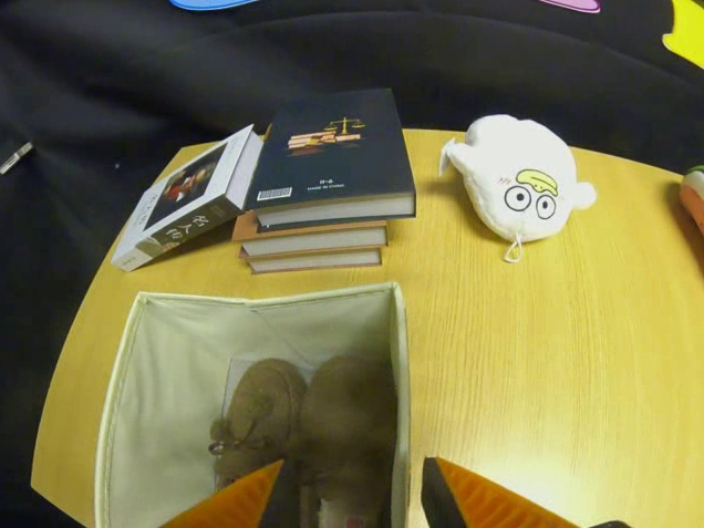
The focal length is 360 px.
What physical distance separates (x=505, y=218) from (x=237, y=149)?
35.3cm

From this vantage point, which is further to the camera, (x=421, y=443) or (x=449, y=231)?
(x=449, y=231)

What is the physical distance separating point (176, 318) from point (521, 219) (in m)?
0.364

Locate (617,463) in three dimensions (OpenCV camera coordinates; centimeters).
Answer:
(27.1, 21.5, 23.7)

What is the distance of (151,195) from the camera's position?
0.558 meters

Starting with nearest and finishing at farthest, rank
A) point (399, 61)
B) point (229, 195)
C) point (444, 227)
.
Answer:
point (229, 195), point (444, 227), point (399, 61)

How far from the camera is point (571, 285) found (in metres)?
0.377

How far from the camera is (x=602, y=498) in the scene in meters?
0.217

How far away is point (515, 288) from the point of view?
0.386 m

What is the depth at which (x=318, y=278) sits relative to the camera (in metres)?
0.437

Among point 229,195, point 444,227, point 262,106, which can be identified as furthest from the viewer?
point 262,106

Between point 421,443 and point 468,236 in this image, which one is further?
point 468,236

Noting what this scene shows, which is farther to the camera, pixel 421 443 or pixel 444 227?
pixel 444 227

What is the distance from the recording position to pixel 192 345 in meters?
0.294

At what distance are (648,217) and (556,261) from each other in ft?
0.756

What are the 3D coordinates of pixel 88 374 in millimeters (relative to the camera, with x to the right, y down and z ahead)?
(-408, 171, 424)

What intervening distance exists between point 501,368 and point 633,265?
0.857ft

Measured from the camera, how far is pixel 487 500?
3.60 inches

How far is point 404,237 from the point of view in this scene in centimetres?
45.6

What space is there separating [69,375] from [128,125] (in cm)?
63.9

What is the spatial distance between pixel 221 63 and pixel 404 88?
1.180ft

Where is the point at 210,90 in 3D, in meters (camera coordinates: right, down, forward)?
(-0.287, -0.426, 0.633)

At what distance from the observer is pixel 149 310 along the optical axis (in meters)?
0.255
